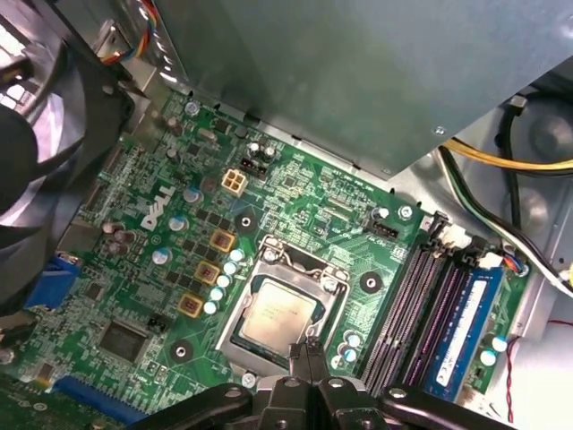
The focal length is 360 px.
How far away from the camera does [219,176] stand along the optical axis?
19.5 cm

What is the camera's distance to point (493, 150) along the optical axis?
21.6cm

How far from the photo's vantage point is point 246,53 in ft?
0.478

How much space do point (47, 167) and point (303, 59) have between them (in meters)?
0.101

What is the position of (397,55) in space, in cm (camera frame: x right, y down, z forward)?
(3.4, -5.0, 10.7)

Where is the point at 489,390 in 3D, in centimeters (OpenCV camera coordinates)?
(11.1, 9.4, 19.2)

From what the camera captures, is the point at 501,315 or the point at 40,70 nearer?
the point at 40,70

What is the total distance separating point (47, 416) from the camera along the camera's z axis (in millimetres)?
147

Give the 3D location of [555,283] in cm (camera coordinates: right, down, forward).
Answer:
(14.2, 3.4, 18.5)

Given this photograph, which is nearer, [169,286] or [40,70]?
[40,70]

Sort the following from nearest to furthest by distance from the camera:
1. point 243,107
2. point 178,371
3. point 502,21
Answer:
point 502,21
point 178,371
point 243,107

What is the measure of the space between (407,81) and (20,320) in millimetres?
202

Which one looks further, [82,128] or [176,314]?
[176,314]

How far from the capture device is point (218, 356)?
0.184m

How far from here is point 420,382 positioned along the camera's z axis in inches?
7.08

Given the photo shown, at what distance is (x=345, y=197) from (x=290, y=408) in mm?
127

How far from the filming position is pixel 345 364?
186mm

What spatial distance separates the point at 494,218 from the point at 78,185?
0.682 ft

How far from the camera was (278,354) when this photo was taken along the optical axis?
0.180 metres

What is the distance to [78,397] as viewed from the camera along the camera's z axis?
0.167 metres

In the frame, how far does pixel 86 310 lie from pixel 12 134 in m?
0.116

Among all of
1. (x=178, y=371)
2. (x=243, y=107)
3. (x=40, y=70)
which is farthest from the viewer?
(x=243, y=107)

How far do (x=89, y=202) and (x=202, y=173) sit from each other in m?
0.061
